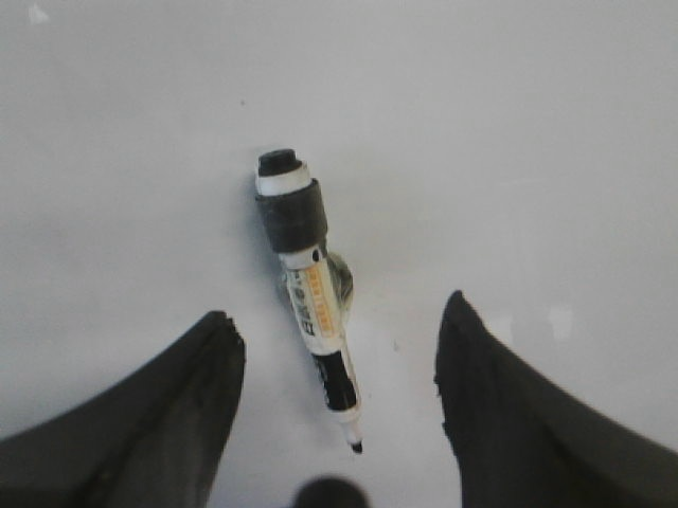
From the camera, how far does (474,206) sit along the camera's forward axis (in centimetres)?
21.0

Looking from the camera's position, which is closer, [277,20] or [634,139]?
[277,20]

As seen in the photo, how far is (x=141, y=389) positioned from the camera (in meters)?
0.084

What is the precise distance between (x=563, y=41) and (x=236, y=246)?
0.143m

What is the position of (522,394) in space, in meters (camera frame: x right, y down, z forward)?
(0.028, 0.026, 0.081)

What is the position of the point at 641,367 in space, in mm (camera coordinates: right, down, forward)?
(145, 66, 253)

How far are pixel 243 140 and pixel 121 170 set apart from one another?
0.153ft

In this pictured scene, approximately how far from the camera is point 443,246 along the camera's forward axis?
217 mm

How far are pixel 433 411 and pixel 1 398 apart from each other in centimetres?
19.8

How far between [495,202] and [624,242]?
62 millimetres

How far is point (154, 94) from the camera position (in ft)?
0.600

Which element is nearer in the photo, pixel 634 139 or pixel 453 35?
pixel 453 35

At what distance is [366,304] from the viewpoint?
0.227 metres

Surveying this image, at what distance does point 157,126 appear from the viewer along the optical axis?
187 millimetres

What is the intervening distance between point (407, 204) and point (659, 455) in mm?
147

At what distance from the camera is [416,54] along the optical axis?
0.603 feet

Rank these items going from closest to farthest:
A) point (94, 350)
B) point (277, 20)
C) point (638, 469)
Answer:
1. point (638, 469)
2. point (277, 20)
3. point (94, 350)

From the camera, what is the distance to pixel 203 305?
22.0cm

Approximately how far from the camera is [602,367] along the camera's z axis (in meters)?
0.251

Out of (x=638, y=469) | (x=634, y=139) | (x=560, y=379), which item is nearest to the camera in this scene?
(x=638, y=469)

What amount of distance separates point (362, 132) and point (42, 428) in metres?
0.146

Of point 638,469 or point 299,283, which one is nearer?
point 638,469

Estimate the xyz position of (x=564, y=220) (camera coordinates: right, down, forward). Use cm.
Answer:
(9.3, -0.4, 21.6)
